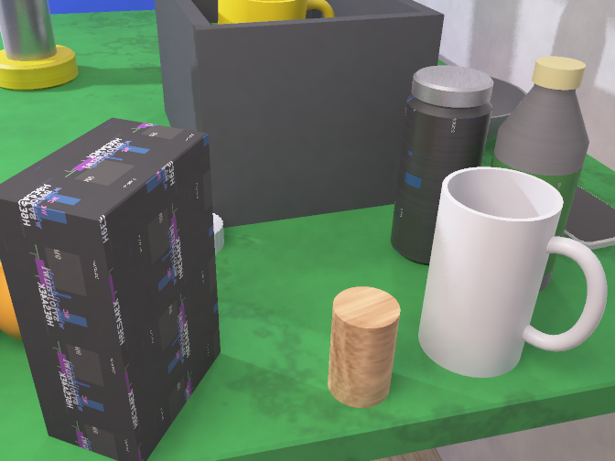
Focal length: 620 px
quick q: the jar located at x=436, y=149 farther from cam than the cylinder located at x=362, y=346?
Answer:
yes
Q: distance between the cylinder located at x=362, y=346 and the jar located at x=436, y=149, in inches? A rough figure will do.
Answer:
about 7 in
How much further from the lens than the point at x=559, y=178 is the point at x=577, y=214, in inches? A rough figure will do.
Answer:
about 6 in
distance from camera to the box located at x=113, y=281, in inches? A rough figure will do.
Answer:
about 10 in
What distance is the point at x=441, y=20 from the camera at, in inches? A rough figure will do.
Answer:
about 20 in
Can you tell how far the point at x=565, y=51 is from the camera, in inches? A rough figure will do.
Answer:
about 33 in
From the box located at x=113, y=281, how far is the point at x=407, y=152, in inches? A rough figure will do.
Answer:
about 10 in
